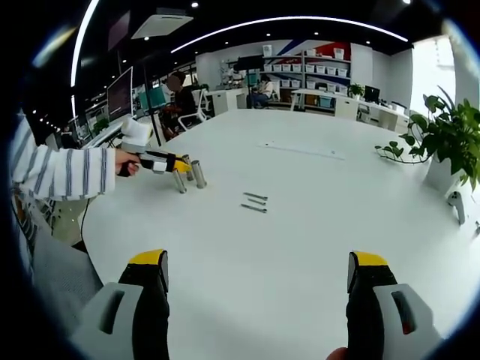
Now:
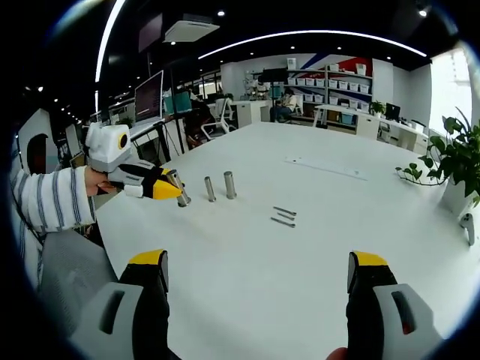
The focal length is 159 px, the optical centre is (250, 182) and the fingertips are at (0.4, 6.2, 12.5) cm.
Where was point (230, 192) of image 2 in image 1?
[200, 181]
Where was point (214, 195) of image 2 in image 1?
[184, 186]
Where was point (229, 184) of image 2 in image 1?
[198, 173]
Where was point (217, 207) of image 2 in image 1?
[186, 197]
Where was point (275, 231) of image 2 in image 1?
[245, 218]
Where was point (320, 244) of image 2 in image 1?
[294, 229]
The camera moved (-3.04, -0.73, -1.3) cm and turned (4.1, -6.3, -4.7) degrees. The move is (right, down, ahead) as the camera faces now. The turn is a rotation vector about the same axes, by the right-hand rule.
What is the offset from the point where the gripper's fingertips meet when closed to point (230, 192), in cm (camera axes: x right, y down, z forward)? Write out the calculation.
In image 1: (200, 181)
Lens distortion: too large to triangulate
Depth by eye: about 36.9 cm
Right of the camera: about -4.5 cm
Down from the camera: about 2.2 cm
Offset = (right, down, depth) - fingertips = (-4.5, 2.2, 36.9) - (0.4, 6.2, 12.5) = (-4.9, -4.0, 24.4) cm
Between the fingers? no
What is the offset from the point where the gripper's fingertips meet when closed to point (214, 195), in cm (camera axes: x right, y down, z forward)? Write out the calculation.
In image 1: (184, 186)
Lens distortion: too large to triangulate
Depth by eye: about 37.0 cm
Right of the camera: about -8.5 cm
Down from the camera: about 2.9 cm
Offset = (right, down, depth) - fingertips = (-8.5, 2.9, 37.0) - (0.4, 6.2, 12.5) = (-8.9, -3.3, 24.5) cm
Between the fingers? no
